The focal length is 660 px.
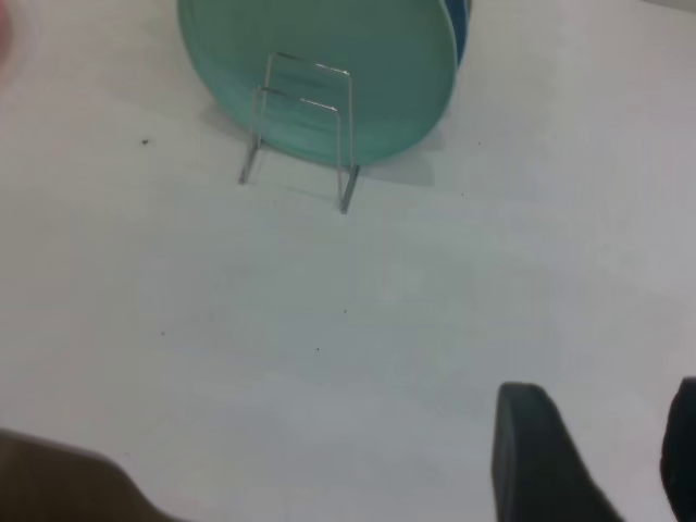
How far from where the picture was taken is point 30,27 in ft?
1.91

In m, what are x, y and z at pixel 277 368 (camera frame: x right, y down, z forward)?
(-0.044, 0.069, 0.445)

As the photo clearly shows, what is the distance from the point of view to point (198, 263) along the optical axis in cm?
48.1

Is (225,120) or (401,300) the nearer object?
(401,300)

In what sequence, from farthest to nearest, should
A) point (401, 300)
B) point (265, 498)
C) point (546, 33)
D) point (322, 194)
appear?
point (546, 33) > point (322, 194) > point (401, 300) > point (265, 498)

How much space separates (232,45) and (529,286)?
284 mm

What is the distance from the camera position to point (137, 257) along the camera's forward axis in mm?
479

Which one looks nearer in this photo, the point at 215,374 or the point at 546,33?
the point at 215,374

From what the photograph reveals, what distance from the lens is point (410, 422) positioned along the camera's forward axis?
43.5 centimetres

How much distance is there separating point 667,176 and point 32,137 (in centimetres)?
51.8

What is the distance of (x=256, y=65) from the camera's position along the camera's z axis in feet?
1.64

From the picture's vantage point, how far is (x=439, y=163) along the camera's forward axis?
1.796 feet

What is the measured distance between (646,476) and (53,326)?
0.40 meters

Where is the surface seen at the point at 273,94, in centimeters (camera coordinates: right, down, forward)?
(-5.3, -13.4, 51.3)

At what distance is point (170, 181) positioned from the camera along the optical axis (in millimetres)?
515

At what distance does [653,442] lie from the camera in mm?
443

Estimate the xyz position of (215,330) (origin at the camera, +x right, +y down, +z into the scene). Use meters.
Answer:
(-0.087, 0.044, 0.456)

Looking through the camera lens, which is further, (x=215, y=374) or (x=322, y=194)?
(x=322, y=194)

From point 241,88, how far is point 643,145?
13.57 inches

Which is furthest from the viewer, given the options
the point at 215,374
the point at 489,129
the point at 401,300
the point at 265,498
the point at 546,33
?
the point at 546,33

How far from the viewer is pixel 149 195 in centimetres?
50.7

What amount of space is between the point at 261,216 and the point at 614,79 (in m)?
0.36

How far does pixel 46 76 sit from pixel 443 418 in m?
0.42
